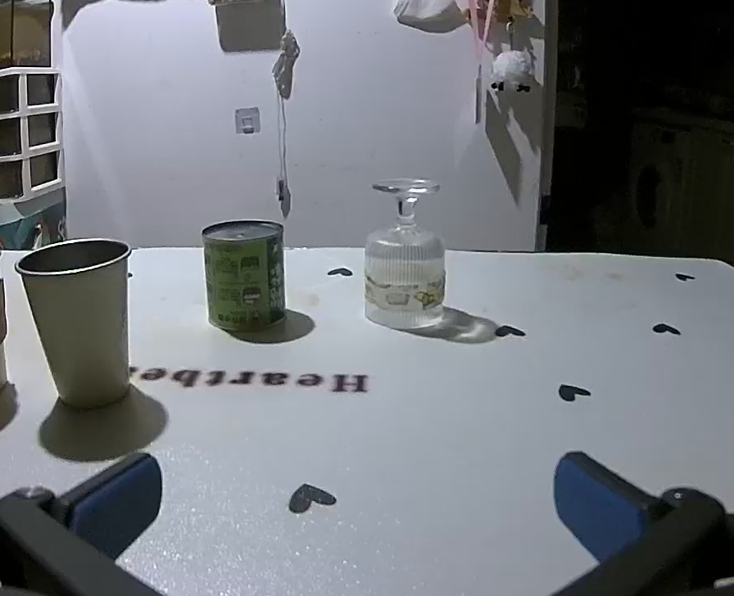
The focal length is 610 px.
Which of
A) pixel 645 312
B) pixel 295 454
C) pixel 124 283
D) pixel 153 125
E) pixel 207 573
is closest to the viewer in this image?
pixel 207 573

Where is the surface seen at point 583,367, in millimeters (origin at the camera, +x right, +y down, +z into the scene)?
(168, 53, 449)

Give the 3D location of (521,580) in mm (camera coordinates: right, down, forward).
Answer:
(71, 128, 250)

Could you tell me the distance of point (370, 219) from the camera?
1.335 meters

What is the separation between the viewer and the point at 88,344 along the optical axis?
367 millimetres

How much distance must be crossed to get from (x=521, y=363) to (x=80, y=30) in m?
1.251

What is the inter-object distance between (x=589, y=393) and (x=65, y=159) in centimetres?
130.1

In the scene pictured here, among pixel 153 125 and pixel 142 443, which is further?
pixel 153 125

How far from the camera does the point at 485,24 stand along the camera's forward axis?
3.816ft

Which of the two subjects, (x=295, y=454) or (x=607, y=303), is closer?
(x=295, y=454)

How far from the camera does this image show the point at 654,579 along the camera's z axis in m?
0.065

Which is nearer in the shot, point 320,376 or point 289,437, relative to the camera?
point 289,437

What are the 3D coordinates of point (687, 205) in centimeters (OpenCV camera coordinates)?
(144.1, -41.8, 245.0)

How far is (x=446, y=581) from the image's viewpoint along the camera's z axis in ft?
0.824

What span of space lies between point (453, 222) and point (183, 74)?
680 millimetres

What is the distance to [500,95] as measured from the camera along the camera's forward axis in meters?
1.233

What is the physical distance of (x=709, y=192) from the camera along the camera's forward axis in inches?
88.79

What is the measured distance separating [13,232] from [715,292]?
122.1 cm

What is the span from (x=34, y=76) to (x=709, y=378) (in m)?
1.311

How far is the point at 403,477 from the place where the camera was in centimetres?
32.6

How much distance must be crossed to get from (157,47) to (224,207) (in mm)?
398

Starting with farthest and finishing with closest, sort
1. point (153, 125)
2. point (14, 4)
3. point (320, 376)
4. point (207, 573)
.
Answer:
point (153, 125) → point (14, 4) → point (320, 376) → point (207, 573)

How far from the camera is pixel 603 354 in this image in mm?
470
